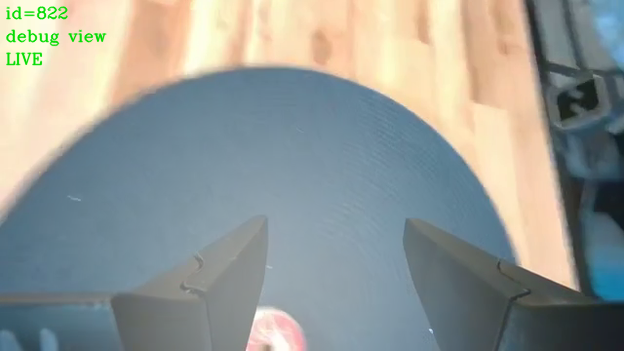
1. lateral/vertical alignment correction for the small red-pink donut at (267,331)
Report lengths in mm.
Left 38 mm; down 92 mm
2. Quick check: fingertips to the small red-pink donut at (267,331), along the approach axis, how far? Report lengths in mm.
46 mm
